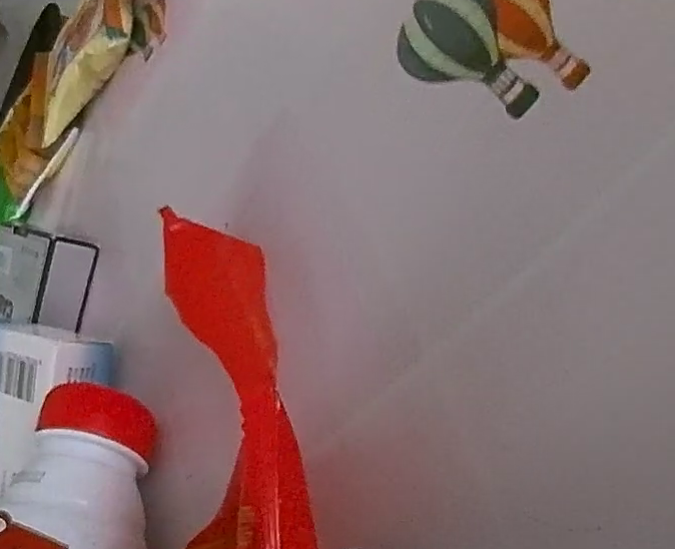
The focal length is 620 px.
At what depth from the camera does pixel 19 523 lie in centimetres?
14.6

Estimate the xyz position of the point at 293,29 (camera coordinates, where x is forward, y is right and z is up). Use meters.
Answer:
(0.186, -0.011, 0.078)

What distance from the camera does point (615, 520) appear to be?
3.41 inches

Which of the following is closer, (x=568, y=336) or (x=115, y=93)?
(x=568, y=336)

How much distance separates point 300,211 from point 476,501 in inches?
3.48

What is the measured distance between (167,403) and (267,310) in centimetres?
5.7

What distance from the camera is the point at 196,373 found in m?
0.185

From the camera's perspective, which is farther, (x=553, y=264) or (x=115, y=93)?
(x=115, y=93)

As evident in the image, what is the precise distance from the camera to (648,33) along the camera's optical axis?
0.101 metres

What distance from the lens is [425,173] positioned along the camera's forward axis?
13.5 cm

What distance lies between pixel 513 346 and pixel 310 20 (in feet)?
0.396

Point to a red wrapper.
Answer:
(253, 504)

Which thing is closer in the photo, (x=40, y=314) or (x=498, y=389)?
(x=498, y=389)

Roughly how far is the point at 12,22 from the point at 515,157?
157.1cm

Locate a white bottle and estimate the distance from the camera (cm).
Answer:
[102, 506], 16.2 cm

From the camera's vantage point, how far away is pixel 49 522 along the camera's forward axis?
14.9 centimetres

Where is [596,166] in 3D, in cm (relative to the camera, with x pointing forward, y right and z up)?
(10.5, 4.7, 2.2)

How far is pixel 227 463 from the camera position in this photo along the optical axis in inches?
6.42

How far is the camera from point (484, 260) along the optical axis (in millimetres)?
119
